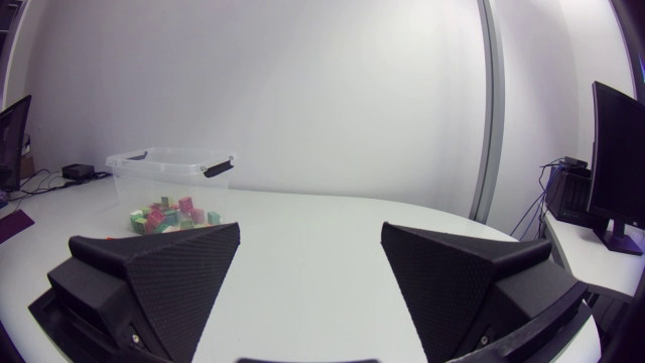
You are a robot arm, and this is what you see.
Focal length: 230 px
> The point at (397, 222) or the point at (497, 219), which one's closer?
point at (397, 222)
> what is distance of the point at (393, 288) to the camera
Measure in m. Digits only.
0.32
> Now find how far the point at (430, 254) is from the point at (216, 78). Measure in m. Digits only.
0.85
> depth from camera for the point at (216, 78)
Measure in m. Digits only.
0.73
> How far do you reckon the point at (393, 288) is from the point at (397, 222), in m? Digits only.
0.29
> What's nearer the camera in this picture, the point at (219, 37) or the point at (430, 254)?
point at (430, 254)
